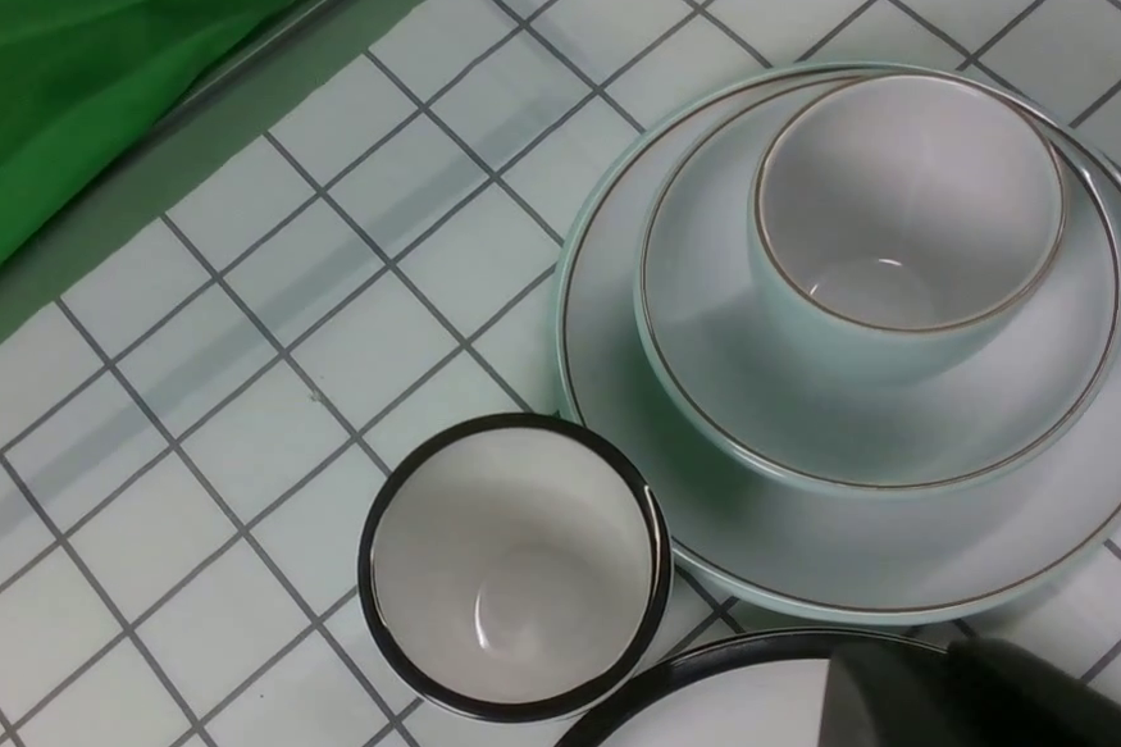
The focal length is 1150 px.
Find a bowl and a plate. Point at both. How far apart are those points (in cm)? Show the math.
Bowl: at (516, 565), depth ≈ 34.2 cm
Plate: at (835, 559), depth ≈ 33.0 cm
Gap in the image plane ≈ 9.0 cm
Depth gap = 34.2 - 33.0 = 1.2 cm
Total distance = √(gap in the image plane² + depth gap²) = √(9.0² + 1.2²) = 9.1 cm
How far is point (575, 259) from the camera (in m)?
0.365
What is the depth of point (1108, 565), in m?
0.331
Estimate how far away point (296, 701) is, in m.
0.353
